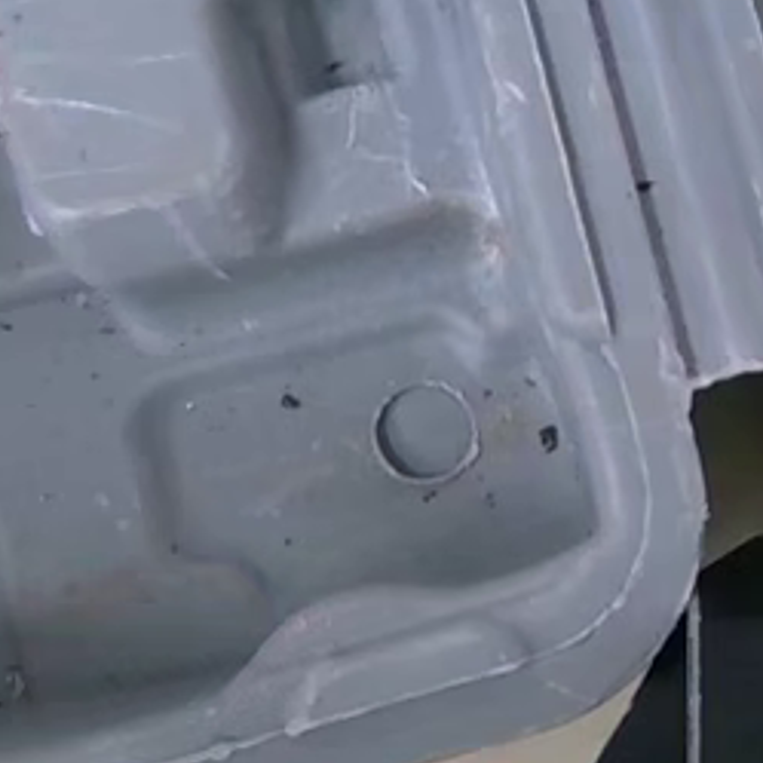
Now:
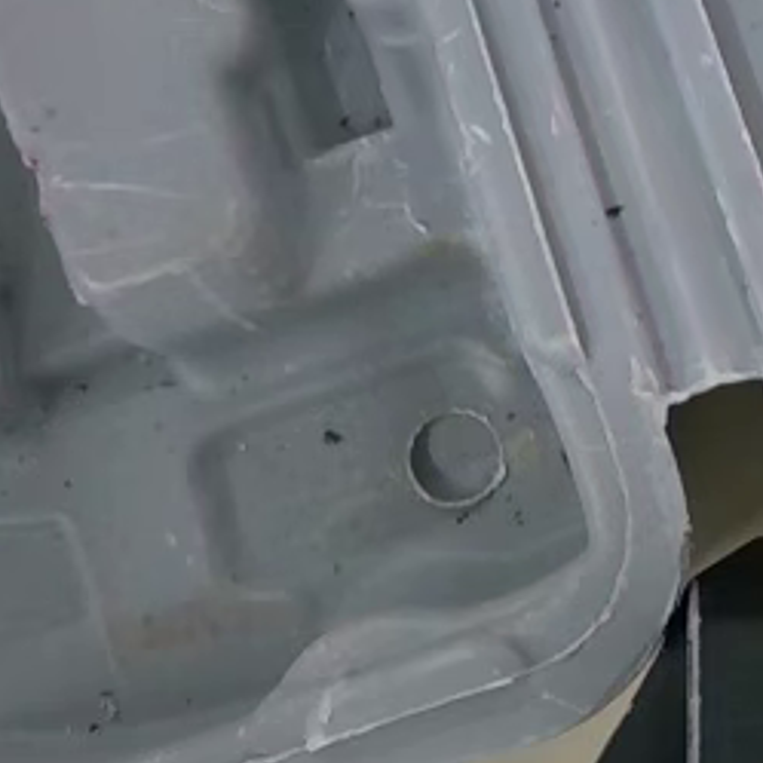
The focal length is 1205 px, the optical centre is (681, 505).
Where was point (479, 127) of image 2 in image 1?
moved
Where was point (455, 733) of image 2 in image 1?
moved
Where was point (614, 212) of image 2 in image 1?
moved
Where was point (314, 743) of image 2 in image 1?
moved
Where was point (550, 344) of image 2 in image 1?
moved
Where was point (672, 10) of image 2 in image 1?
moved
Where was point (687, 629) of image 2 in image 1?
on the gripper
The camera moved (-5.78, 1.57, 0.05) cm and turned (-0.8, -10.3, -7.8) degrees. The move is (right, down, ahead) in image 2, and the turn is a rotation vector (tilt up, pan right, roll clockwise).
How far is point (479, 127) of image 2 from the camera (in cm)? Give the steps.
Match in image 1: it moved, so can't triangulate
Depth by eye ~ 8.6 cm
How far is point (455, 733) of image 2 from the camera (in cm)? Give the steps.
Match in image 1: it moved, so can't triangulate
Depth by eye ~ 8.4 cm
